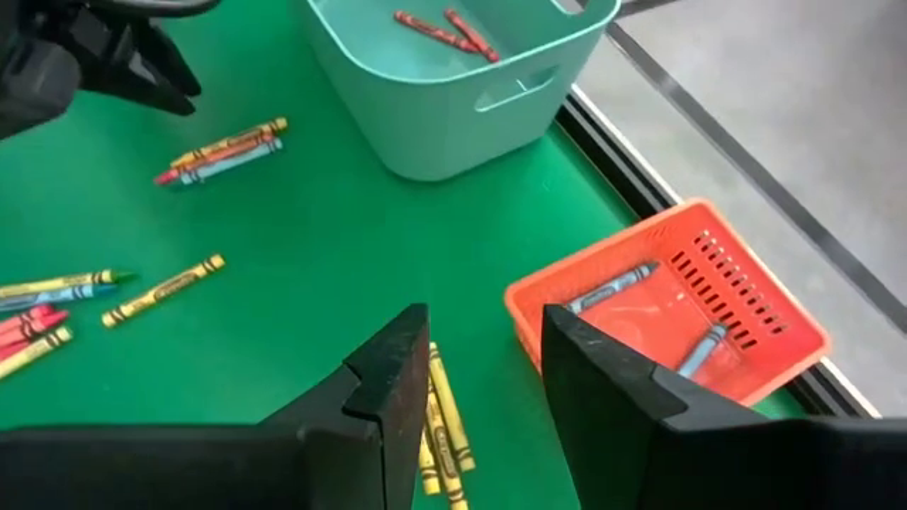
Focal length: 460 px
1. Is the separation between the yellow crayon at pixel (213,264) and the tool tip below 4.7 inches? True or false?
False
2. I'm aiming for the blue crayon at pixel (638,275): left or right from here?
Right
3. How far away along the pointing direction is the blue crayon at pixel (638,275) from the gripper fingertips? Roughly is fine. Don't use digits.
Eight inches
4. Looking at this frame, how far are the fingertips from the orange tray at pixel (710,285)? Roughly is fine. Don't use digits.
Ten inches
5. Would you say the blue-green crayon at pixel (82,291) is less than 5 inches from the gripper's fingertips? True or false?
False
